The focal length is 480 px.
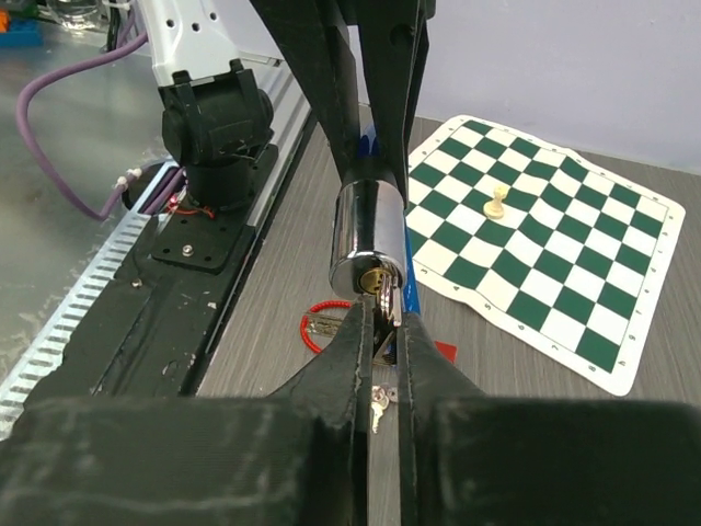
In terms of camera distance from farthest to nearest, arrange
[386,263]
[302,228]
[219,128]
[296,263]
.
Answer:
[302,228], [296,263], [219,128], [386,263]

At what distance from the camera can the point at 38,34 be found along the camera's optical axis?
697 mm

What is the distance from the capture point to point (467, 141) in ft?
2.079

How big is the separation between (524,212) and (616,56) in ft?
0.918

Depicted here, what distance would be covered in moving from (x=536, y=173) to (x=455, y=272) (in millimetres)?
219

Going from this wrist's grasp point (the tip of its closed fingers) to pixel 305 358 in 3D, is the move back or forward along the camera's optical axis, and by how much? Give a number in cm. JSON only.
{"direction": "forward", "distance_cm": 26.3}

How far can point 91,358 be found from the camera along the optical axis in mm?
397

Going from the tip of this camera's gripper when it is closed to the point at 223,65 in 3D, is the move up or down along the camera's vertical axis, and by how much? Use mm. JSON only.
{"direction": "up", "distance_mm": 179}

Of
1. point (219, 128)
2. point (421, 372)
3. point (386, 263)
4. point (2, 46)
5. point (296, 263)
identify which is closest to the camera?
point (421, 372)

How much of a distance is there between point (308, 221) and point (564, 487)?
497 millimetres

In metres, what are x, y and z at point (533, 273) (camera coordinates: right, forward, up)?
(0.196, 0.488, -0.011)

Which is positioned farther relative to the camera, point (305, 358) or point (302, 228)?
point (302, 228)

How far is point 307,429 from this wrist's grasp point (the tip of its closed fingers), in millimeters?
111

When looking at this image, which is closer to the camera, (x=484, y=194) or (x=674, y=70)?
(x=484, y=194)

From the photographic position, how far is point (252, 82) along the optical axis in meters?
0.412

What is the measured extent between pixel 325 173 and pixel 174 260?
20.4 cm

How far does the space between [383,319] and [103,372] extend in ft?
1.103

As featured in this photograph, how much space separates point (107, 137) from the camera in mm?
582

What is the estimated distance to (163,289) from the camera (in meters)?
0.444

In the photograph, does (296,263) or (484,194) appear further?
(484,194)

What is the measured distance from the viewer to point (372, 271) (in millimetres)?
145

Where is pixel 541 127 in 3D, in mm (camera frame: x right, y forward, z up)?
(300, 717, 213)

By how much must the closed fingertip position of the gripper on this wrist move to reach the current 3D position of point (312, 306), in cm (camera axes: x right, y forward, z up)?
(-4.6, 29.9, -2.3)

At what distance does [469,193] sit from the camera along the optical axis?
0.565 m

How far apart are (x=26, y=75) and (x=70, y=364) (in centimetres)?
45.5

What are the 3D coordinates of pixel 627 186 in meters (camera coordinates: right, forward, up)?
(0.370, 0.599, 0.102)

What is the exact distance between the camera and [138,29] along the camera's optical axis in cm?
72.3
